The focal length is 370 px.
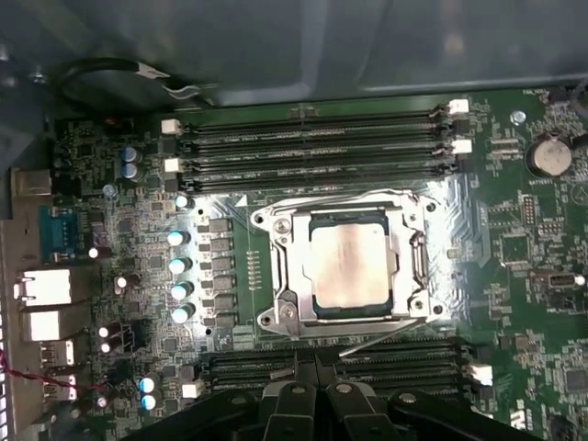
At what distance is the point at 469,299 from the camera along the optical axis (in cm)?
19.8

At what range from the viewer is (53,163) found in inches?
7.64

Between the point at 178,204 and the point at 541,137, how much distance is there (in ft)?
0.653

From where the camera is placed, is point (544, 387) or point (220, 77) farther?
point (544, 387)

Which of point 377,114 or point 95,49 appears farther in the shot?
point 377,114

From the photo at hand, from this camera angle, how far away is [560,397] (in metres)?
0.197

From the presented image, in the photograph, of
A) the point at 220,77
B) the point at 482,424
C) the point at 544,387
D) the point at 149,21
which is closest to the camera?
the point at 482,424

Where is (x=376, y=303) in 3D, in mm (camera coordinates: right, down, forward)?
(45, 42, 192)

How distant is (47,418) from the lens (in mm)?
179

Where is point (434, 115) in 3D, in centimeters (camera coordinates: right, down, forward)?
(7.6, -5.9, 19.5)

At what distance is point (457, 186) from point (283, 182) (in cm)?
9.5

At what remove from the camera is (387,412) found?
105mm

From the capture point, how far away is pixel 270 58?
0.159 metres

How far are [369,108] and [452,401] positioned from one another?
163 mm

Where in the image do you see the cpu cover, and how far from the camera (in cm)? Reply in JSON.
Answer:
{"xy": [280, 266], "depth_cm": 19.6}

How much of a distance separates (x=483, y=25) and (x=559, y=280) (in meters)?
0.132

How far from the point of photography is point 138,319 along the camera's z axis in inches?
7.85

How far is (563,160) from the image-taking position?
193 millimetres
